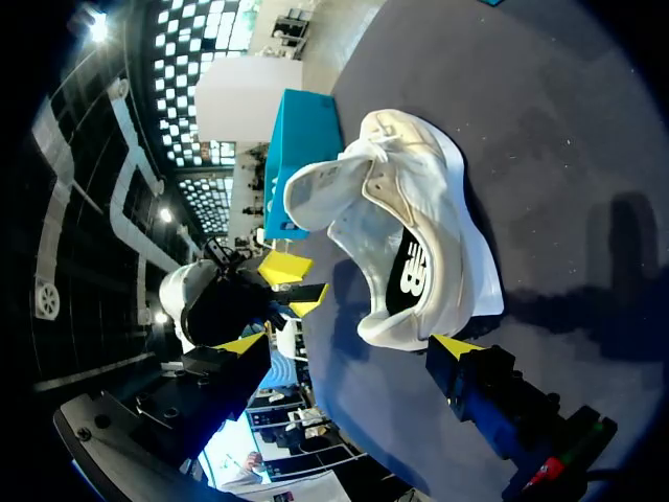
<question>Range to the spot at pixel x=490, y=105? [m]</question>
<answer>0.143 m.</answer>
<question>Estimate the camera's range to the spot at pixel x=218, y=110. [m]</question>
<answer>4.038 m.</answer>
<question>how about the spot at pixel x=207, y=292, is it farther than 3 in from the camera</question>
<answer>Yes.</answer>
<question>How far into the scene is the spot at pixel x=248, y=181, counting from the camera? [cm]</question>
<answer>674.6 cm.</answer>
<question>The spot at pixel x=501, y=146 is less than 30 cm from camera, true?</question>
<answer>Yes.</answer>
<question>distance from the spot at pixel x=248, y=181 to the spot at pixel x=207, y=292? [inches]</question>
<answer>308.1 in.</answer>
